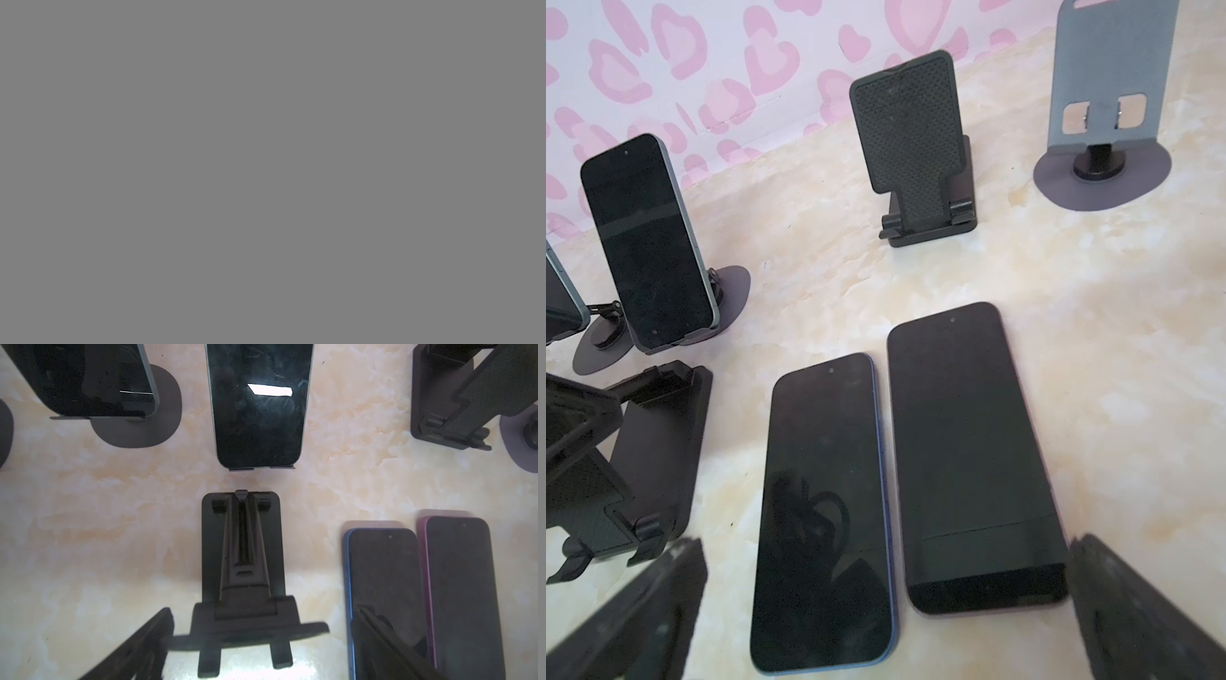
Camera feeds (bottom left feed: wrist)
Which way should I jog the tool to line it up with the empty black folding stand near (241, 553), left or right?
left
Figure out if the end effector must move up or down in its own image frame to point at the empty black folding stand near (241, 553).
up
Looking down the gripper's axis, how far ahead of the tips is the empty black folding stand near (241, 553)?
2.7 centimeters
